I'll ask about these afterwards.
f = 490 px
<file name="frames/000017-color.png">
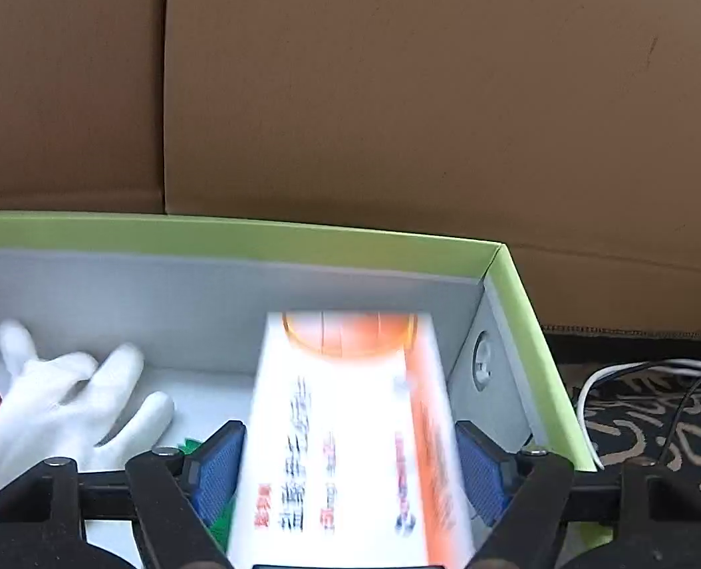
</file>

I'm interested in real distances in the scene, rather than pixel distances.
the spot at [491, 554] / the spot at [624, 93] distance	8.6 inches
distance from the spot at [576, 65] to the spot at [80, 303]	9.6 inches
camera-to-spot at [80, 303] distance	7.7 inches
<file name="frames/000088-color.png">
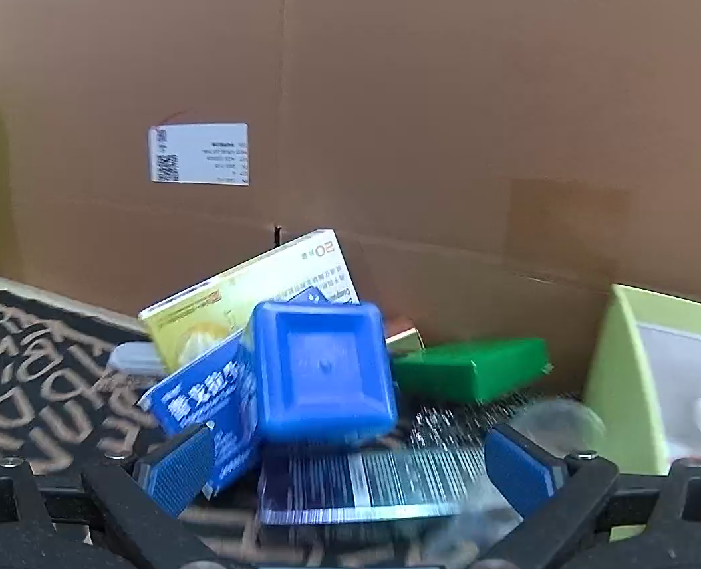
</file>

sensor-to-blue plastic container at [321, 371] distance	7.3 inches
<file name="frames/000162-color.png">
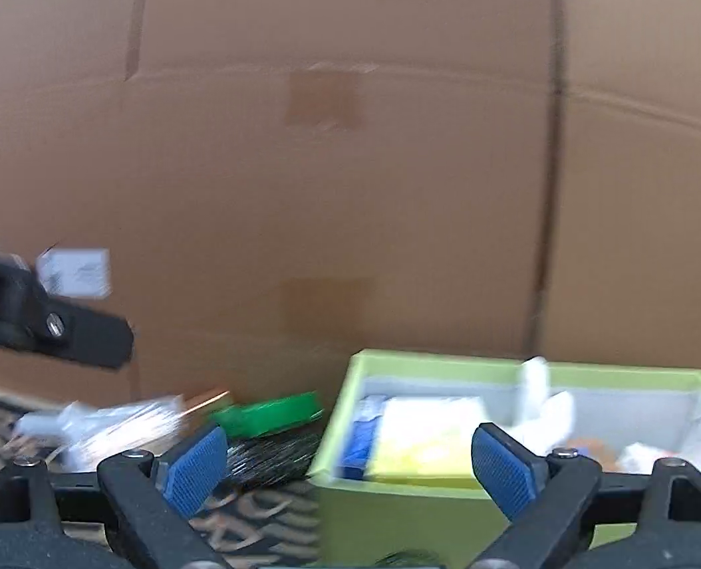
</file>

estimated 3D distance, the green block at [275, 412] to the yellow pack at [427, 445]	4.5 inches
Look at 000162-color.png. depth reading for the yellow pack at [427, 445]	10.7 inches
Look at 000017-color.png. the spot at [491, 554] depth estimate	2.3 inches
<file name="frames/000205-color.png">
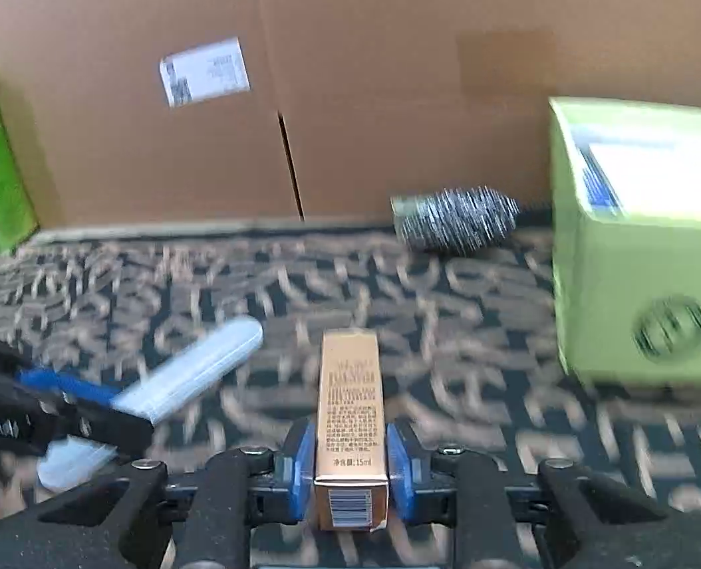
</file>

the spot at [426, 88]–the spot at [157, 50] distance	8.8 inches
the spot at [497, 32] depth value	11.7 inches
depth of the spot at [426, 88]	13.0 inches
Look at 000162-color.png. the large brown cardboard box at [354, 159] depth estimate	13.9 inches
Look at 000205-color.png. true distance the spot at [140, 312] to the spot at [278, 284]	3.8 inches
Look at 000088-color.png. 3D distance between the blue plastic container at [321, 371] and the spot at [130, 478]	4.4 inches
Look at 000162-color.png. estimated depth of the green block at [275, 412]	13.1 inches
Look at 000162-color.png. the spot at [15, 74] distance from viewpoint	14.3 inches
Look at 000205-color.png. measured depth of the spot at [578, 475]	3.2 inches
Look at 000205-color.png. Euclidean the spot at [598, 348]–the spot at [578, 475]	5.5 inches
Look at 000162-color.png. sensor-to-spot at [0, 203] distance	15.4 inches
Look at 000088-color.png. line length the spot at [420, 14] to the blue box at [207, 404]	9.0 inches
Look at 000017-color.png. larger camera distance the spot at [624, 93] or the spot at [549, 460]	The spot at [624, 93]
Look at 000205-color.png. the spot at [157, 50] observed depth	14.1 inches
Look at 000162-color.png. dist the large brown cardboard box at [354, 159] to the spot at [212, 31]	6.1 inches
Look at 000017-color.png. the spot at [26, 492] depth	2.8 inches
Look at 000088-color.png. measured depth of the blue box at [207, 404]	8.5 inches
